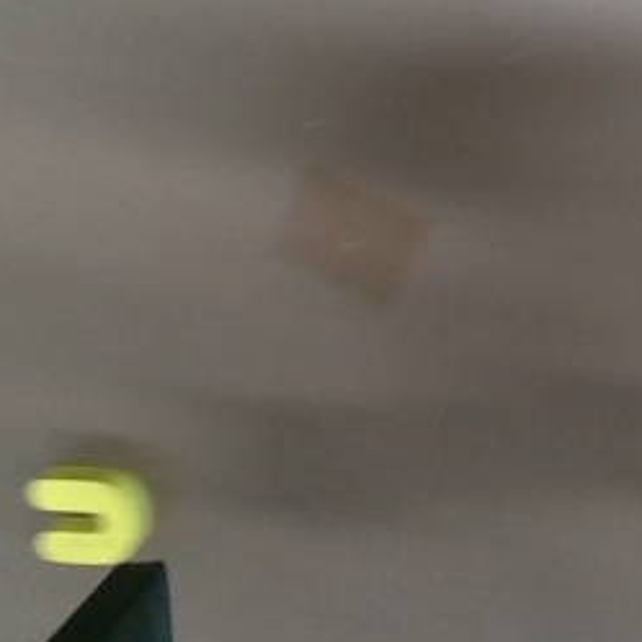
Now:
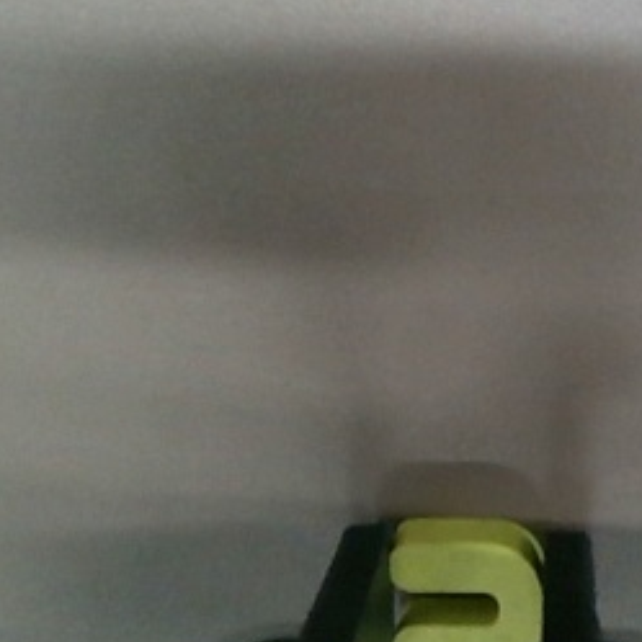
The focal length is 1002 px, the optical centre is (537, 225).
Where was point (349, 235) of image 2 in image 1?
[12, 281]
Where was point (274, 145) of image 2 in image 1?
out of view
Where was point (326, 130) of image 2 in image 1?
out of view
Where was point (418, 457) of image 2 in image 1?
[55, 424]
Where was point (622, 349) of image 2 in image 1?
[181, 370]
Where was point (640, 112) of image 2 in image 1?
[188, 225]
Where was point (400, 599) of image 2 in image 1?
[37, 513]
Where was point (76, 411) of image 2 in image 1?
out of view
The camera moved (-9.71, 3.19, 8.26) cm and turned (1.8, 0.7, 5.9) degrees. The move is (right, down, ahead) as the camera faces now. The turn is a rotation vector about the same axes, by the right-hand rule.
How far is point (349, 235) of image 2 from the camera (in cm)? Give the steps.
Same point in image 1: (12, 281)
Lens distortion: small
Corrected for the turn = (12, 281) rotated by (-1.8, -0.7, -5.9) degrees = (5, 368)
Shift in x = 5 - 349 = -344 px
Pixels from centre = 5 - 537 = -532 px
Depth = (focal length · move right - pixels from centre · move ahead) / shift = (1002 · (-9.71) - (-532) · 8.26) / (-344) = (-9729.42 - (-4394.32)) / (-344) = -5335.1 / (-344) = 15.5 cm
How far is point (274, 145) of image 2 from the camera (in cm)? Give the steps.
Same point in image 1: out of view, so can't triangulate
Depth by eye ≈ 14.8 cm
